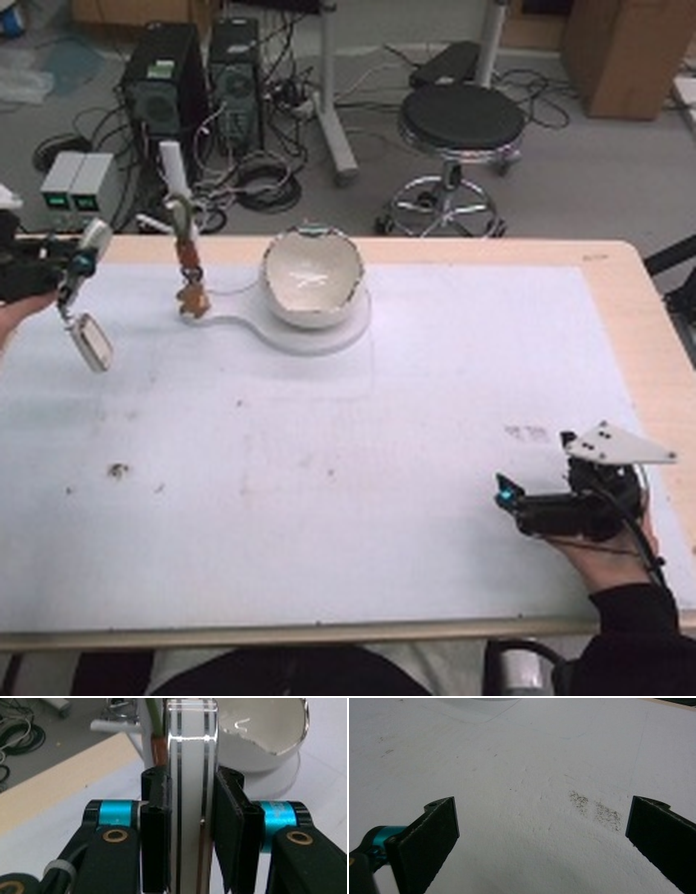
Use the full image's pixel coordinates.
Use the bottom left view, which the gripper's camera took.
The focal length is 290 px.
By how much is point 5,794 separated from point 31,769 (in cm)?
97.1

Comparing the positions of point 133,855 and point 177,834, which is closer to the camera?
point 133,855

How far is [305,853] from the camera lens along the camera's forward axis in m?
0.07

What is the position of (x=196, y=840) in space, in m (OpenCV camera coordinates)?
(0.007, 0.014, 0.092)

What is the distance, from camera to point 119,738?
0.47 m

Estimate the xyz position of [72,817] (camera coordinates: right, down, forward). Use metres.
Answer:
(-0.123, 0.026, 0.351)

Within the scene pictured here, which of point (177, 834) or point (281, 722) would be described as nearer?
point (177, 834)

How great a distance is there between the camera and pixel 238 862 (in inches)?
3.03

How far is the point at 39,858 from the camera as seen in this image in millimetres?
319

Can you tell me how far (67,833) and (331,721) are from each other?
426 mm

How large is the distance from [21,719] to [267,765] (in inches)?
57.57

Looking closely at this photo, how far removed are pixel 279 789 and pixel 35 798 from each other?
0.32 meters

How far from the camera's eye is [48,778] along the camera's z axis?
414mm

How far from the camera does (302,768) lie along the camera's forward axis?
15.70 inches

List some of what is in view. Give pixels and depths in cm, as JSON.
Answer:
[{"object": "spoon", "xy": [191, 810], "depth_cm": 9.1}]

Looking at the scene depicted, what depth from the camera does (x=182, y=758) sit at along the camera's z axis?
0.09 metres

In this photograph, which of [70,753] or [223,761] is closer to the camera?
[223,761]

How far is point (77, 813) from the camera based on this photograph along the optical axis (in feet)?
1.16
